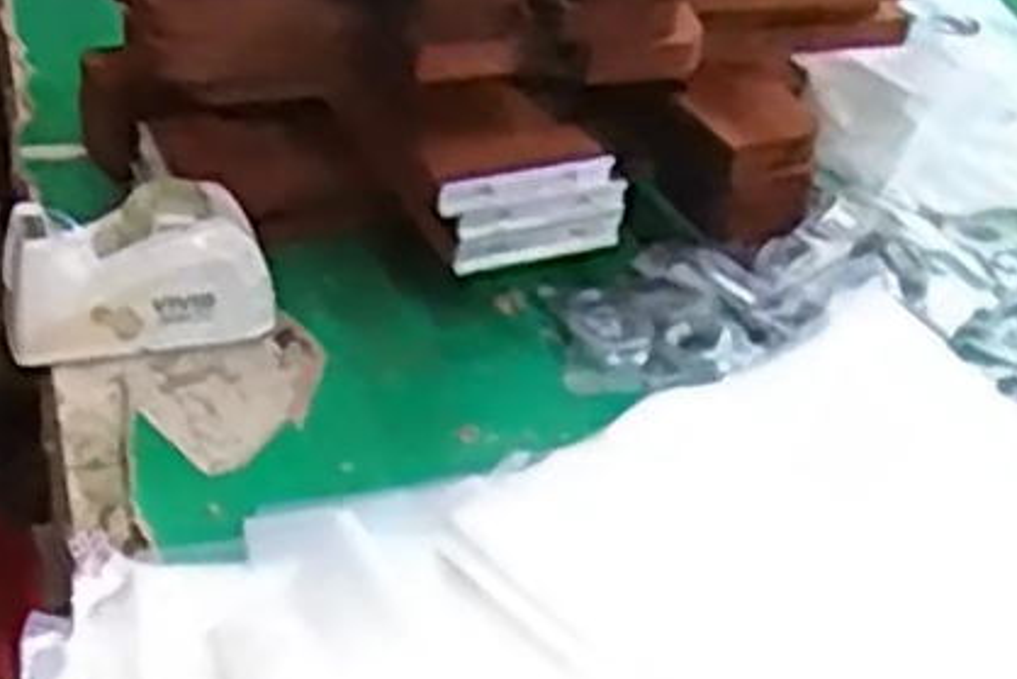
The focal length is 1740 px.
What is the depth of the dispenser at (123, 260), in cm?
76.2
